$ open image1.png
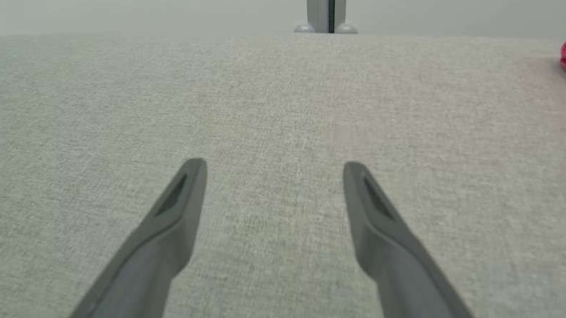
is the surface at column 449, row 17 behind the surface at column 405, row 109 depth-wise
Yep

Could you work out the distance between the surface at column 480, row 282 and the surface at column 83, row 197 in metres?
0.18 metres

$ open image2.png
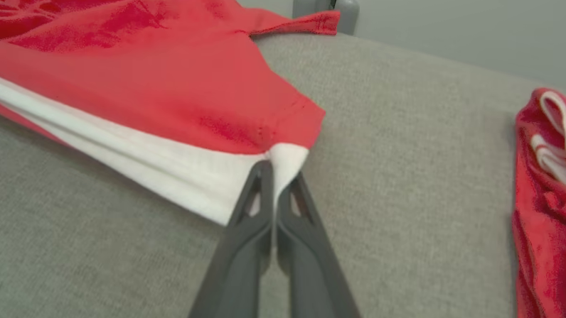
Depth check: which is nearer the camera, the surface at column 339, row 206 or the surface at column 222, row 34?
The surface at column 339, row 206

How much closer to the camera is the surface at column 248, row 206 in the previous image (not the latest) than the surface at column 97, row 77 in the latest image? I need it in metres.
0.04 metres

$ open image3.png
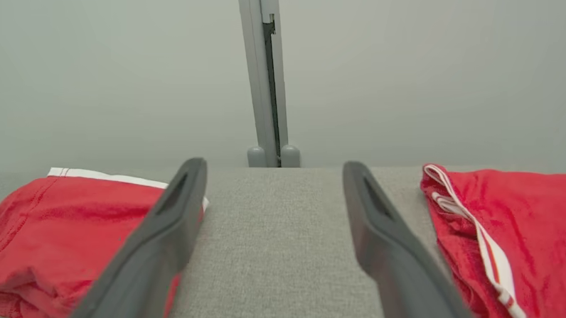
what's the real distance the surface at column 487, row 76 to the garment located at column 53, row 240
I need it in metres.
0.65 metres

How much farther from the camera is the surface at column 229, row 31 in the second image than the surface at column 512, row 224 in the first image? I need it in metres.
0.12 metres

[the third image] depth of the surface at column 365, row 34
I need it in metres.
0.58 metres

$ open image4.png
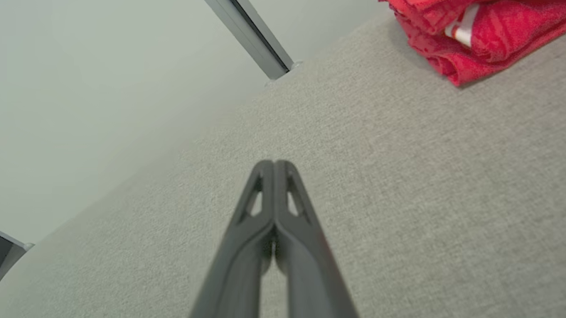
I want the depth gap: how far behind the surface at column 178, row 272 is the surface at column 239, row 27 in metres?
0.39 metres

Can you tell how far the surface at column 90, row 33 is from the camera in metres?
0.67 metres

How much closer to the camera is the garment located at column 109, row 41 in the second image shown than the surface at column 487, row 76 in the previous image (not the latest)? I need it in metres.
0.34 metres

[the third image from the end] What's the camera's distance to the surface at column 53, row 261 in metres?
0.17 metres

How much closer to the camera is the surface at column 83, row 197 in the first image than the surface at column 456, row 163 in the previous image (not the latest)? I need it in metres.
0.51 metres

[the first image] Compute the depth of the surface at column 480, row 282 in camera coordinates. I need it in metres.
0.13 metres

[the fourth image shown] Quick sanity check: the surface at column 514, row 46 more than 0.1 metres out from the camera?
Yep

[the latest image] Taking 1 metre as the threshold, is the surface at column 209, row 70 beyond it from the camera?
Nope

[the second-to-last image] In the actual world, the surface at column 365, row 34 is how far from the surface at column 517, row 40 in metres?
0.24 metres

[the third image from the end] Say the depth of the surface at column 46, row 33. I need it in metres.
0.24 metres

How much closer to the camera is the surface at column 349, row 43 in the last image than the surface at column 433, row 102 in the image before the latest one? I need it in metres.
0.24 metres

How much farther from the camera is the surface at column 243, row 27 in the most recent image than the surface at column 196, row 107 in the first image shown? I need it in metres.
0.45 metres

